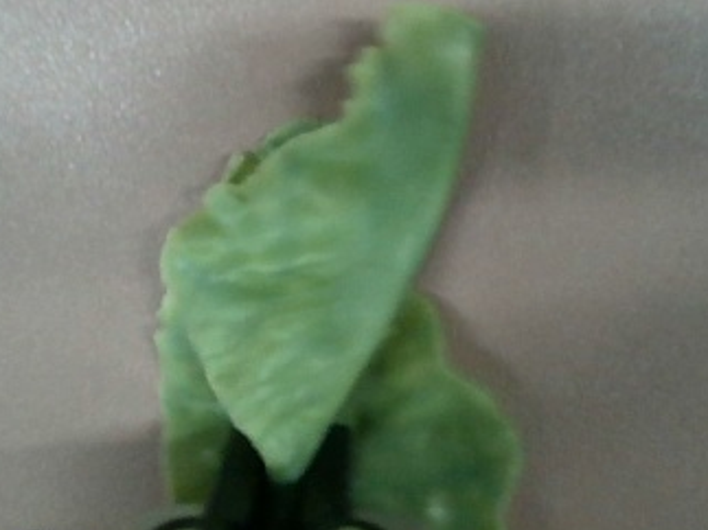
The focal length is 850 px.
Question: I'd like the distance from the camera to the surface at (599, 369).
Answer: roughly 15.9 centimeters

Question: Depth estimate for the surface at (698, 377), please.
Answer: roughly 15.9 centimeters

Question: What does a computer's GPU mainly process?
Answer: Graphics and parallel computations.

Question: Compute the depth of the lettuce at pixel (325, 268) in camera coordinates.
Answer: roughly 14.0 centimeters

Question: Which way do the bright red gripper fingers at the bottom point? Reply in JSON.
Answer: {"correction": "The gripper fingers are black, not bright red.", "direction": "up into the photo"}

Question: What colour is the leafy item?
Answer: Light green.

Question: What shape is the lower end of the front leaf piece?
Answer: It tapers to a point between the gripper fingers.

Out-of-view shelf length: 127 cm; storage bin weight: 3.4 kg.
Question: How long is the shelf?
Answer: The shelf is 127 cm long.

